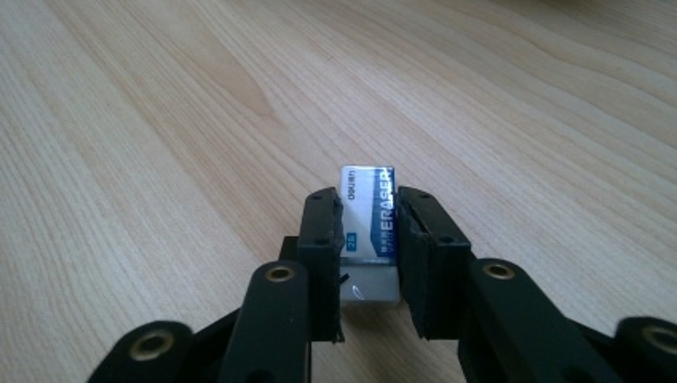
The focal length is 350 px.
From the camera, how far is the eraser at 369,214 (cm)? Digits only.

8.9

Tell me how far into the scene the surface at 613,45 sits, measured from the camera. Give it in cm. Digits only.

14.8

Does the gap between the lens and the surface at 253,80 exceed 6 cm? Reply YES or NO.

YES

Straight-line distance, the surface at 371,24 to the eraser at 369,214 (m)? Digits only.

0.109

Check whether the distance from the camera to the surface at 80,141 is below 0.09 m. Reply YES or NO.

NO

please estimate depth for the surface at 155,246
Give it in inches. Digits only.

4.5

